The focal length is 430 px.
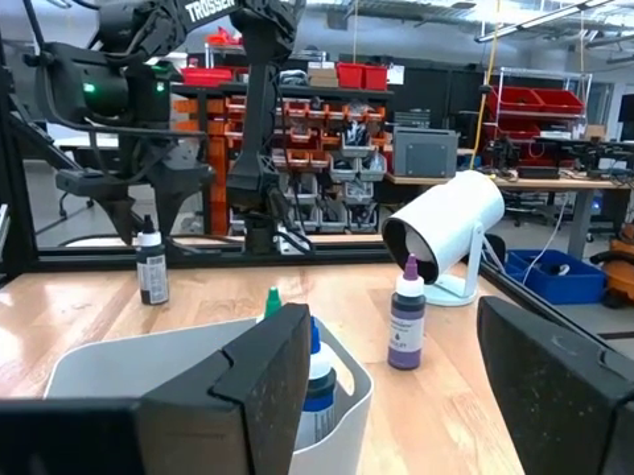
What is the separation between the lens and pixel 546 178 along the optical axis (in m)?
2.53

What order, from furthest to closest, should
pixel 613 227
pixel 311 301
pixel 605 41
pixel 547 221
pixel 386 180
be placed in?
pixel 605 41 → pixel 547 221 → pixel 613 227 → pixel 386 180 → pixel 311 301

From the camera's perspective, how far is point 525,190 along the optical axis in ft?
7.76

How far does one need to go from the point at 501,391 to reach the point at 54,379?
30.1cm

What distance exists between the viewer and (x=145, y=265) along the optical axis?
56.5 cm

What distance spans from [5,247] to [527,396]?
76.8cm

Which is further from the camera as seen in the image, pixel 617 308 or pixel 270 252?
pixel 617 308

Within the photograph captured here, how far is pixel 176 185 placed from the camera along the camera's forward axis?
1.693 ft

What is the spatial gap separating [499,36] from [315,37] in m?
2.07

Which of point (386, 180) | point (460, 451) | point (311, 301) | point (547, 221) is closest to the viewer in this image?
point (460, 451)

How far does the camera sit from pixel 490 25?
459.3 cm

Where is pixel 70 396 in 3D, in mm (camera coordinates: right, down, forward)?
(-172, 112, 313)

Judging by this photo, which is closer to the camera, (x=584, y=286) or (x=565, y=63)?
(x=584, y=286)

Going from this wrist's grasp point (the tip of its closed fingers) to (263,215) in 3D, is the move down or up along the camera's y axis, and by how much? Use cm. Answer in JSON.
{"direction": "up", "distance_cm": 5.5}

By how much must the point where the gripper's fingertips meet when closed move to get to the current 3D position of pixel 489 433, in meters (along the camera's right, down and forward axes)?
(0.127, 0.149, 0.241)

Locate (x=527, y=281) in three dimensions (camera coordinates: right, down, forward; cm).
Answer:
(129.9, 27.3, 250.9)

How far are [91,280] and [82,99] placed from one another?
1.069 ft

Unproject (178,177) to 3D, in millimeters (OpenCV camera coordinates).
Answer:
(-158, -70, 511)

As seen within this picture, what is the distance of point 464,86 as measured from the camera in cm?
453.7

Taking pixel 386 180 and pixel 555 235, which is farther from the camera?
pixel 555 235

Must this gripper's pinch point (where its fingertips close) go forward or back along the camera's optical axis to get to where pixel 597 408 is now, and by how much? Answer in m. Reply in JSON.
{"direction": "back", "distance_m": 0.050}

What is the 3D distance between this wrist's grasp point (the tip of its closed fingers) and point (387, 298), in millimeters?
513

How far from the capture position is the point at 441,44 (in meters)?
4.60

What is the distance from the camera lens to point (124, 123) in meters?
0.48

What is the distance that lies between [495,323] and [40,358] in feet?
1.65

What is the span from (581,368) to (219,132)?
2.54 m

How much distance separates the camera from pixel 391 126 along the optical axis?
7.975 feet
